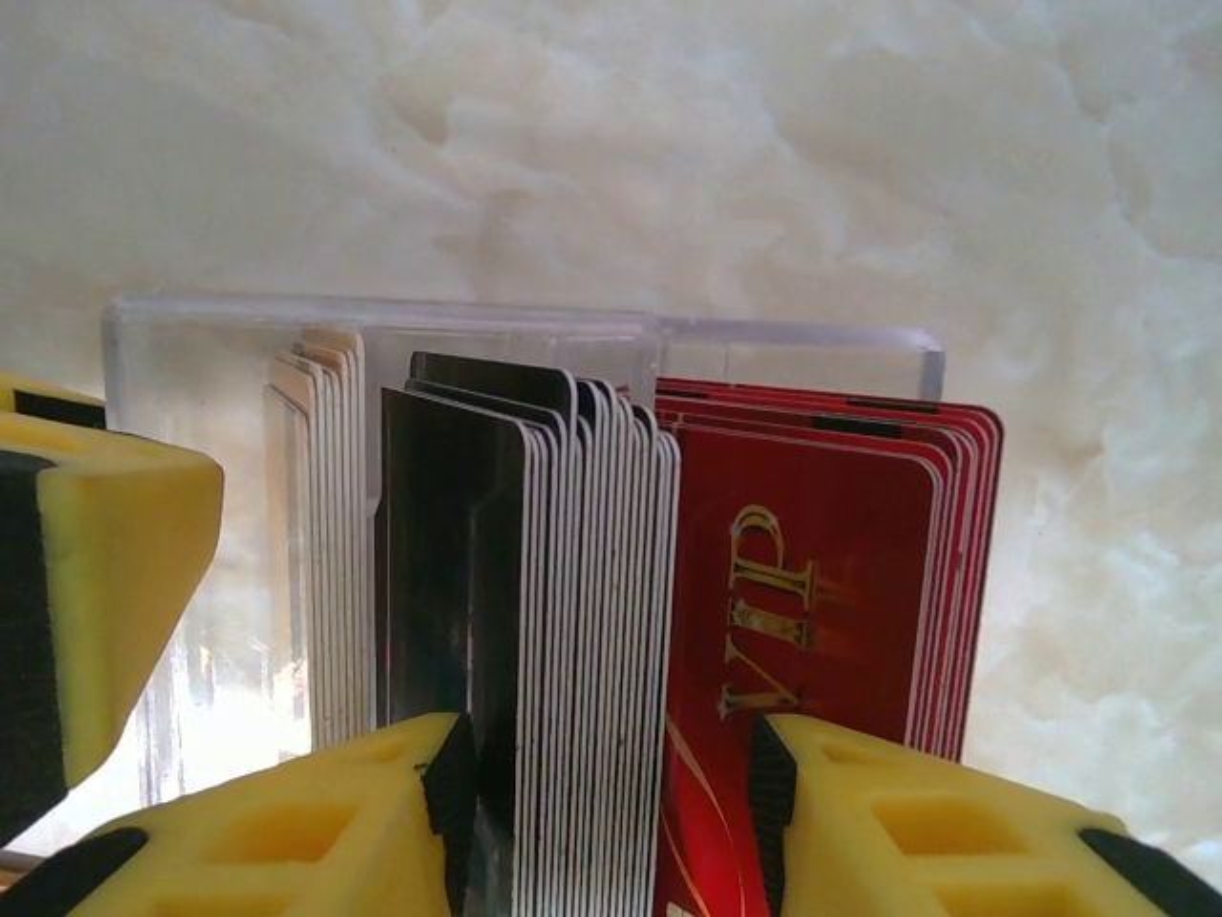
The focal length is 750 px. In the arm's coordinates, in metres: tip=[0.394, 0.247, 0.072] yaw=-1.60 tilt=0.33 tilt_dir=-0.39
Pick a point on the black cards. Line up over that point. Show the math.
Black cards: at (449, 575)
Spot straight below the gripper: (616, 750)
Error right in the image ~ -0.020 m
Error up in the image ~ 0.021 m
Image right, in the arm's axes = (cos(yaw), sin(yaw)) = (cos(-1.60), sin(-1.60)) = (-0.029, -1.000)
Image up, in the arm's axes = (-sin(yaw), cos(yaw)) = (1.000, -0.029)
Move = error right * image right + error up * image up = -0.020 * (-0.029, -1.000) + 0.021 * (1.000, -0.029) = (0.022, 0.019) m
Target = tip + move = (0.394, 0.247) + (0.022, 0.019) = (0.416, 0.266) m
Distance to move = sqrt(0.022**2 + 0.019**2) = 0.029 m
Lined up before the move (within 0.02 m)? 0.029 >= 0.02, so no
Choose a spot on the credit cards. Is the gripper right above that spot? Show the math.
Credit cards: at (575, 554)
Spot straight below the gripper: (616, 750)
Error right in the image ~ -0.005 m
Error up in the image ~ 0.027 m
Image right, in the arm's axes = (cos(yaw), sin(yaw)) = (cos(-1.60), sin(-1.60)) = (-0.029, -1.000)
Image up, in the arm's axes = (-sin(yaw), cos(yaw)) = (1.000, -0.029)
Move = error right * image right + error up * image up = -0.005 * (-0.029, -1.000) + 0.027 * (1.000, -0.029) = (0.027, 0.004) m
Target = tip + move = (0.394, 0.247) + (0.027, 0.004) = (0.421, 0.251) m
Distance to move = sqrt(0.027**2 + 0.004**2) = 0.027 m
Lined up (within 0.02 m)? 0.027 >= 0.02, so no
